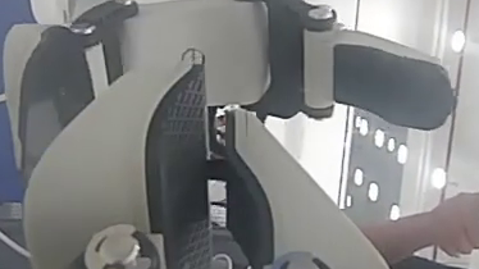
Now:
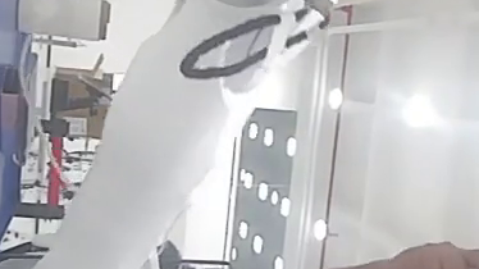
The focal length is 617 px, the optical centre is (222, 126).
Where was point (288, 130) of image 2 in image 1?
hidden
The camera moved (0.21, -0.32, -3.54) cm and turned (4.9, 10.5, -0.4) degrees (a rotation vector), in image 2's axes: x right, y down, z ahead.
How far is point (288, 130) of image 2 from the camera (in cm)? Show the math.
Same point in image 1: hidden, so can't triangulate
Depth: about 805.8 cm
